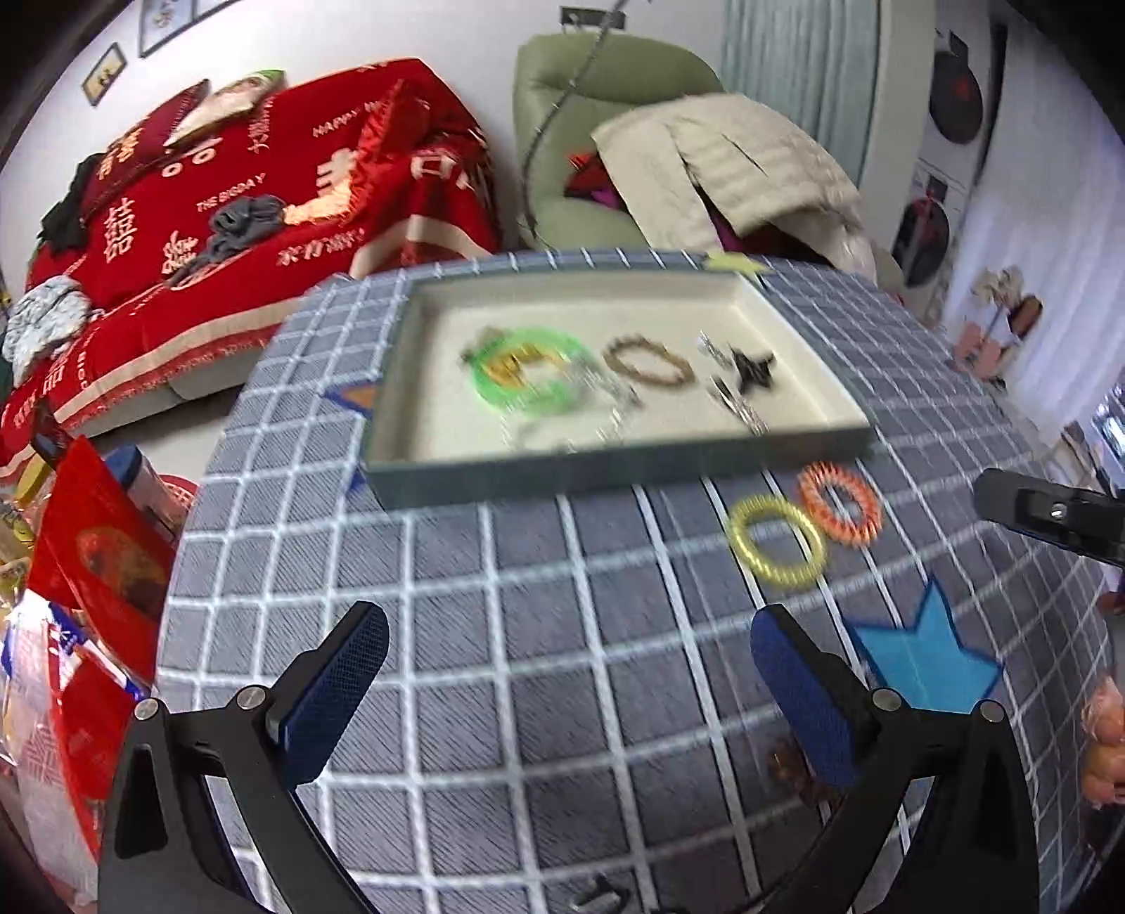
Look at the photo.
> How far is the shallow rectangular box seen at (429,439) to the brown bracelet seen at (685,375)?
16.9 cm
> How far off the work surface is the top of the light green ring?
1.7 cm
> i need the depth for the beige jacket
53.8 cm
